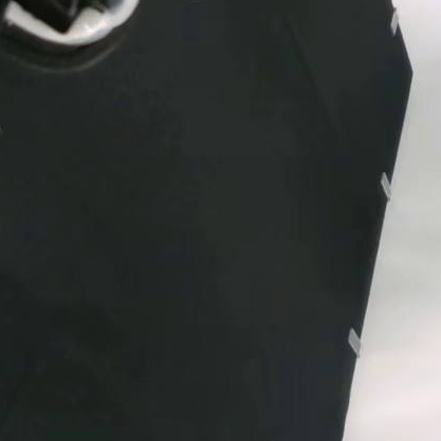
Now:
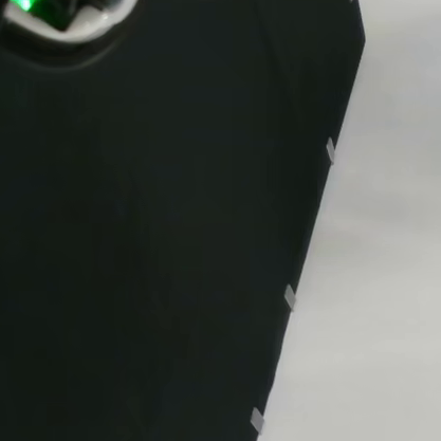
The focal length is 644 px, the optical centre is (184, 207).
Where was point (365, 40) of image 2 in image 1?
[412, 73]
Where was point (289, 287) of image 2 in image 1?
[352, 331]
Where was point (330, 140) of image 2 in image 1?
[384, 175]
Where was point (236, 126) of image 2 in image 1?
[282, 161]
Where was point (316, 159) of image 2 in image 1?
[370, 193]
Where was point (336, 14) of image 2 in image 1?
[380, 48]
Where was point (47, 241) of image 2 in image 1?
[87, 280]
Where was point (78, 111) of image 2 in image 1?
[114, 146]
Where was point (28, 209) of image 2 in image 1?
[65, 247]
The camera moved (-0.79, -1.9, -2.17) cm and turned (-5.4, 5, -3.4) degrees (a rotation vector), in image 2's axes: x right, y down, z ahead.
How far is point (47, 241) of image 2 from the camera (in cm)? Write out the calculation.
In image 1: (87, 280)
Lens distortion: small
Without the rotation = (87, 280) rotated by (5.4, -5, 3.4) degrees = (27, 212)
Shift in y = 212 - 241 = -29 px
Pixels from centre = 212 - 207 = 5 px
Depth = (focal length · move down - pixels from centre · move ahead) / shift = (644 · (-1.9) - 5 · (-2.17)) / (-29) = (-1223.6 - (-10.85)) / (-29) = -1212.75 / (-29) = 41.8 cm
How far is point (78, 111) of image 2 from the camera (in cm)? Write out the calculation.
In image 1: (114, 146)
Lens distortion: small
Without the rotation = (114, 146) rotated by (5.4, -5, 3.4) degrees = (61, 77)
Shift in y = 77 - 111 = -34 px
Pixels from centre = 77 - 207 = -130 px
Depth = (focal length · move down - pixels from centre · move ahead) / shift = (644 · (-1.9) - (-130) · (-2.17)) / (-34) = (-1223.6 - 282.1) / (-34) = -1505.7 / (-34) = 44.3 cm
